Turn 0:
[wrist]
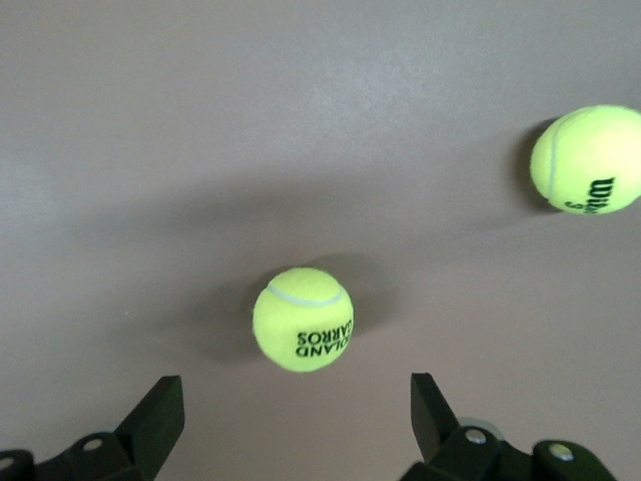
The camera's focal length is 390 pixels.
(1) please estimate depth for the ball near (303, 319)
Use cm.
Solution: 23.8 cm
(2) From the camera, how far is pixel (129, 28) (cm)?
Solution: 24.6 cm
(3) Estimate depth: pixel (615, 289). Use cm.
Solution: 29.8 cm
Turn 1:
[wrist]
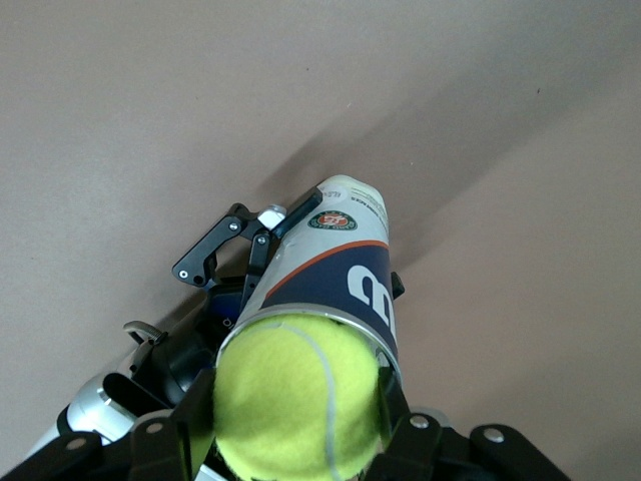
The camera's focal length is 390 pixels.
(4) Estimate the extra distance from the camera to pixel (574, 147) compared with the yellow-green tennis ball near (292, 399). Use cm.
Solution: 20.5 cm
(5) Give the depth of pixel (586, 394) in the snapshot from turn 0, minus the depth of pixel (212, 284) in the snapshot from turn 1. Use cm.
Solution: 5.7 cm
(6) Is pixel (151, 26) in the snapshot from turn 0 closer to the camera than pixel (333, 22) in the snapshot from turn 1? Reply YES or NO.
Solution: YES
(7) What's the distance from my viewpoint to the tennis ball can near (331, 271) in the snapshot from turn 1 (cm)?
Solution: 16.6 cm
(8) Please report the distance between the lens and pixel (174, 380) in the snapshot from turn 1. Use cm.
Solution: 25.2 cm
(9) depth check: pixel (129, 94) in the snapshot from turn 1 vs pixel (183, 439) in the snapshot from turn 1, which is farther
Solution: Pixel (129, 94) in the snapshot from turn 1
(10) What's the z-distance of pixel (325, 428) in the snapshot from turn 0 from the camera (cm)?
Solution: 32.0 cm
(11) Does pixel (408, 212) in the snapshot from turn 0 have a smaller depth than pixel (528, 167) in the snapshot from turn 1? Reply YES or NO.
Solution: YES
